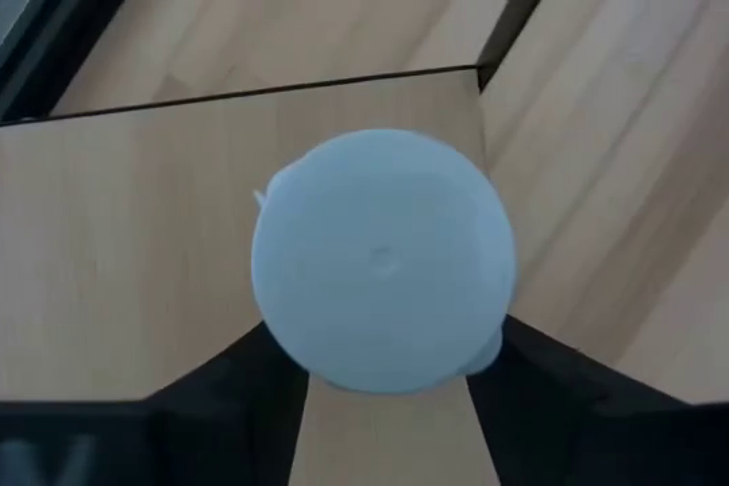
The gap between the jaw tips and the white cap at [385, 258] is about 5 cm.
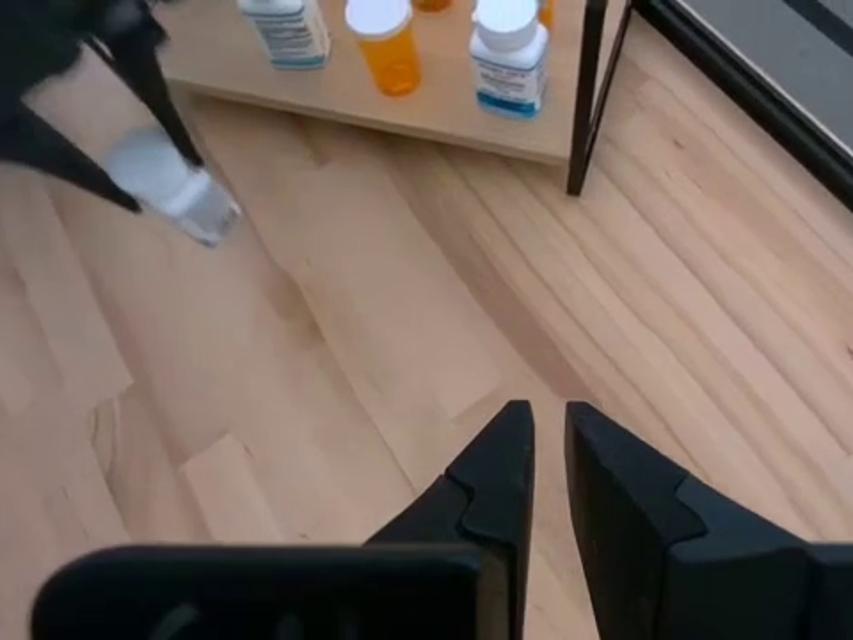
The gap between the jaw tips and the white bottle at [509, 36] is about 32 cm.
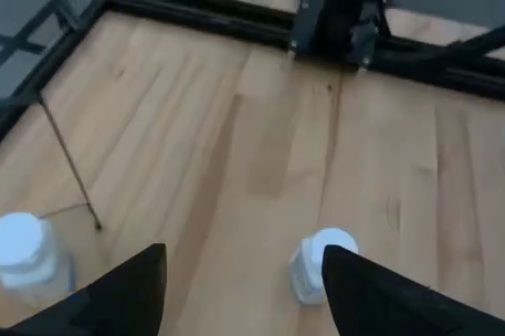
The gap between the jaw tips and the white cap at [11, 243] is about 19 cm.
